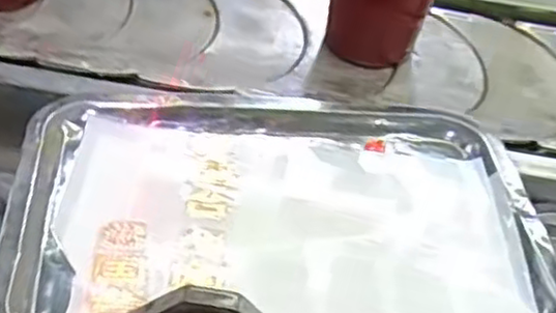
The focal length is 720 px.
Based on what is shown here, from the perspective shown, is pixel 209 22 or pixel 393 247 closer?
pixel 393 247

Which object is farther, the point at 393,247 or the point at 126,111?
the point at 126,111

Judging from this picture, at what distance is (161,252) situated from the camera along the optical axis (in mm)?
395

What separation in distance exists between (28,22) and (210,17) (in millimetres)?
151

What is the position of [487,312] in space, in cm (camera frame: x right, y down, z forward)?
(11.0, 8.3, 37.8)

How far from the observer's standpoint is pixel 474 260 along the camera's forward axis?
41.0cm

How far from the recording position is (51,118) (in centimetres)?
44.5

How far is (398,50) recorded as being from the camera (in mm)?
601

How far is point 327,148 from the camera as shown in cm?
47.9

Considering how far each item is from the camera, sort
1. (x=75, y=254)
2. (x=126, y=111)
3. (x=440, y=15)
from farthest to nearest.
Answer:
(x=440, y=15) → (x=126, y=111) → (x=75, y=254)

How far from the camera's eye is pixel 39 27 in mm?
577

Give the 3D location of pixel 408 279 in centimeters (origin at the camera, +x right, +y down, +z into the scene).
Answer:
(7.1, 6.8, 39.6)

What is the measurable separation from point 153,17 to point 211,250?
278 millimetres

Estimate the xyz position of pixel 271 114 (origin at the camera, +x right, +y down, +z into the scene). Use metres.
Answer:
(-0.005, -0.028, 0.490)

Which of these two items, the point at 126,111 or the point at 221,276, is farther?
the point at 126,111

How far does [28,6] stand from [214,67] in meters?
0.174

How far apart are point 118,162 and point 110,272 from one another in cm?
8.6

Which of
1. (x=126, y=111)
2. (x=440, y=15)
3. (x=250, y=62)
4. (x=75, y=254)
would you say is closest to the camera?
(x=75, y=254)

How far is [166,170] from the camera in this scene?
1.448 feet

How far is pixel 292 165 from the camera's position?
45.7 centimetres

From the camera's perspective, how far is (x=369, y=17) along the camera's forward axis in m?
0.578

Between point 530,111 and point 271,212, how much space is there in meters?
0.269
